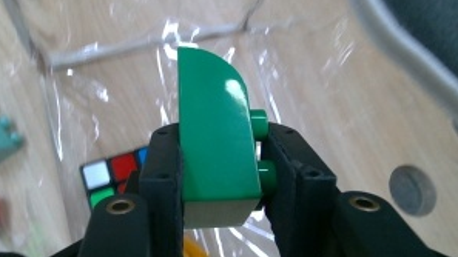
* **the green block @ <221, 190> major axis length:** 53 millimetres
